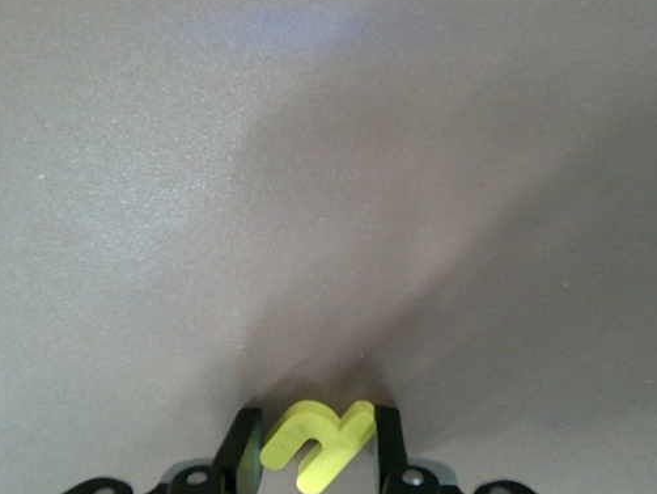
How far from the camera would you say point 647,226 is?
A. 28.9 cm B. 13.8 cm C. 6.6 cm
B
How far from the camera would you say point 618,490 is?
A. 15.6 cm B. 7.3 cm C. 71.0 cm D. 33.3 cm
A
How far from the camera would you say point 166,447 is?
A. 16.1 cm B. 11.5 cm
A
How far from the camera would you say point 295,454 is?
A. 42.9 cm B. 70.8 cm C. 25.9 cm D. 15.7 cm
D
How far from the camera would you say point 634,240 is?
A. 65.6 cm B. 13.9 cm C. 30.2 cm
B
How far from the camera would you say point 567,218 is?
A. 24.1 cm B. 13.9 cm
B
